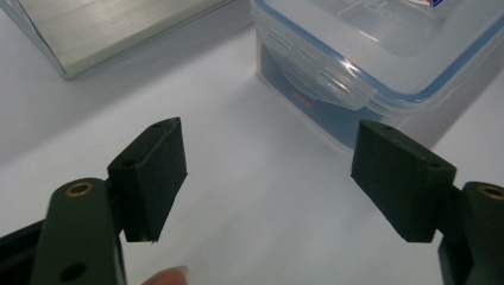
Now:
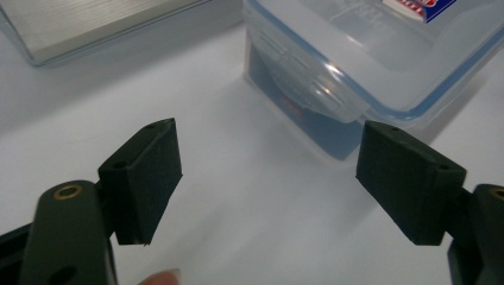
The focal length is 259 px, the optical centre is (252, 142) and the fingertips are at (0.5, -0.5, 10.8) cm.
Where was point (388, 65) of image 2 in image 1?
[395, 51]
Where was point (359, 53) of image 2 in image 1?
[365, 41]
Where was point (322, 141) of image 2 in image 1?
[336, 132]
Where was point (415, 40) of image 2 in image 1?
[422, 25]
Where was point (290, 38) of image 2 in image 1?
[297, 33]
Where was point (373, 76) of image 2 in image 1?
[380, 62]
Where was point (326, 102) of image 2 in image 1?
[335, 92]
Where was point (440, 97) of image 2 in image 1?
[450, 78]
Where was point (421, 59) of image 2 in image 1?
[429, 43]
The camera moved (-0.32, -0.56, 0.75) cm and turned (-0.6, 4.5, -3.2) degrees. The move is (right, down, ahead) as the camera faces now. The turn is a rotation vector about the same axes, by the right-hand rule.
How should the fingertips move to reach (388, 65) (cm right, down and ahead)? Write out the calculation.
Same point in image 1: (395, 51)
Lens distortion: small
Corrected for the turn = (395, 51) rotated by (0.6, -4.5, 3.2) degrees = (375, 59)
Shift in x = 375 - 388 = -13 px
Pixels from centre = 375 - 252 = 123 px
Depth = (focal length * move right - pixels from centre * move ahead) / shift = (259 * (-0.32) - 123 * 0.75) / (-13) = (-82.88 - 92.25) / (-13) = -175.13 / (-13) = 13.5 cm
Right of the camera = (x - centre x) * depth / focal length = (388 - 252) * 13.5 / 259 = 7.1 cm
Down from the camera = (y - centre y) * depth / focal length = (65 - 142) * 13.5 / 259 = -4.0 cm
Offset = (right, down, depth) - fingertips = (7.1, -4.0, 13.5) - (0.5, -0.5, 10.8) = (6.6, -3.5, 2.7) cm
Is that point where the fingertips would close? no
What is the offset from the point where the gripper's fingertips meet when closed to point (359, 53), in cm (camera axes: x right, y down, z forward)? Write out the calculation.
Same point in image 1: (365, 41)
Lens distortion: small
Corrected for the turn = (365, 41) rotated by (0.6, -4.5, 3.2) degrees = (347, 47)
Shift in x = 347 - 359 = -12 px
Pixels from centre = 347 - 252 = 95 px
Depth = (focal length * move right - pixels from centre * move ahead) / shift = (259 * (-0.32) - 95 * 0.75) / (-12) = (-82.88 - 71.25) / (-12) = -154.13 / (-12) = 12.8 cm
Right of the camera ≈ 5.4 cm
Down from the camera ≈ -4.5 cm
Offset = (right, down, depth) - fingertips = (5.4, -4.5, 12.8) - (0.5, -0.5, 10.8) = (4.9, -4.0, 2.0) cm
Is that point where the fingertips would close? no
